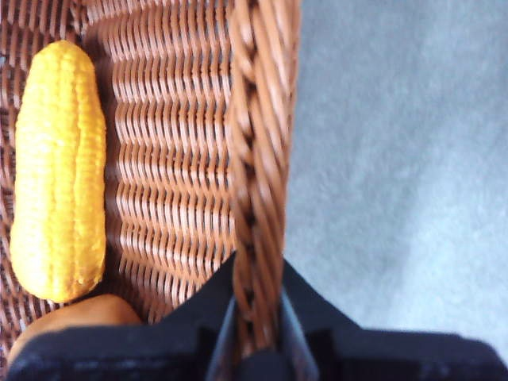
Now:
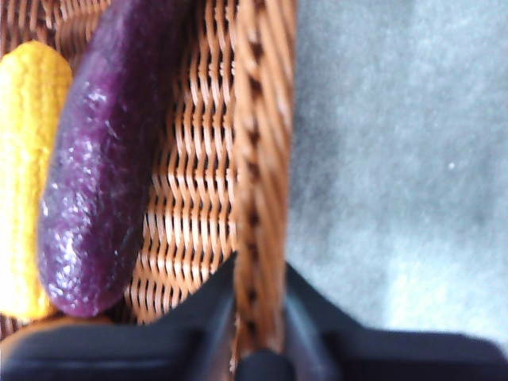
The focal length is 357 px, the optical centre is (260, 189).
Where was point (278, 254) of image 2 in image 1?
moved
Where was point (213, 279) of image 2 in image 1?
on the gripper
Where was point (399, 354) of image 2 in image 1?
on the gripper
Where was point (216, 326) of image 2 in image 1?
on the gripper
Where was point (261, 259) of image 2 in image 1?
moved
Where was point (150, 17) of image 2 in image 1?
out of view
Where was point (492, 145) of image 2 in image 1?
out of view
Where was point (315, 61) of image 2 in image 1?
out of view
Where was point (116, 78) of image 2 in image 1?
out of view
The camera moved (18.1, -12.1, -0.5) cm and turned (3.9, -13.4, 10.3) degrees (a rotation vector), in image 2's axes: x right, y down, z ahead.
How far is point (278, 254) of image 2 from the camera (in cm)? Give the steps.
Match in image 1: it moved, so can't triangulate
Depth by eye ≈ 9.8 cm
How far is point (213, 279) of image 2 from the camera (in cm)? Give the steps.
Match in image 1: it moves with the camera, so can't triangulate
Depth by eye ≈ 10.3 cm
